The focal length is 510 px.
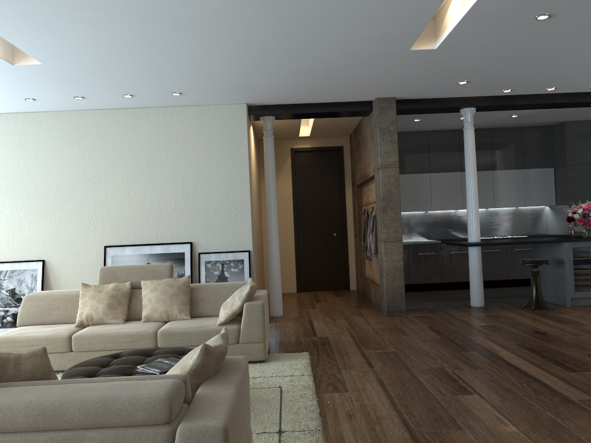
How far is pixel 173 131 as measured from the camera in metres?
6.97

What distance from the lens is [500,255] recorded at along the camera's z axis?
9.32 m

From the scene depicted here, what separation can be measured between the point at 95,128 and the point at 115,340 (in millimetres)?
3410

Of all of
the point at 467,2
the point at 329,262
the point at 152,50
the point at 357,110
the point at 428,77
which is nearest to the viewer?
the point at 467,2

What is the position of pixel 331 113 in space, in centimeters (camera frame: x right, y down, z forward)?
(52, -156, 739)

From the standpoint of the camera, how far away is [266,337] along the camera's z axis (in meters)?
4.91

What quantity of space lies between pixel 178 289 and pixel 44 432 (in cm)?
344

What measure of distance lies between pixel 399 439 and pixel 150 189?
5018 millimetres

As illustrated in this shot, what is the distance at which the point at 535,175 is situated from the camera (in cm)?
976

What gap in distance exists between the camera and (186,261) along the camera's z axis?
6.89 metres

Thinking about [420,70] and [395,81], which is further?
[395,81]

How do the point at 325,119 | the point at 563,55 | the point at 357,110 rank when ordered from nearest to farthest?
the point at 563,55 → the point at 357,110 → the point at 325,119

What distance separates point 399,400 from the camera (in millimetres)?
3663

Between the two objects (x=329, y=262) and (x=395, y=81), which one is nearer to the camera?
(x=395, y=81)

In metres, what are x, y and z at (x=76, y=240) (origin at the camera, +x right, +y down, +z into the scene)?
(-2.96, 0.25, 6.93)

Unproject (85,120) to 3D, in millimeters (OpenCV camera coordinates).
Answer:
(-2856, -1367, 6949)

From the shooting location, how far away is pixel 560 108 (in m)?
8.27

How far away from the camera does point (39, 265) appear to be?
6887 mm

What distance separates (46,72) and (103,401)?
14.9 ft

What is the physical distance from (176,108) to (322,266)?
14.5ft

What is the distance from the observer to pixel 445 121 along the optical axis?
29.4 ft

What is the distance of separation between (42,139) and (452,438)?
633cm

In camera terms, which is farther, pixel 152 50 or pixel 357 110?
pixel 357 110
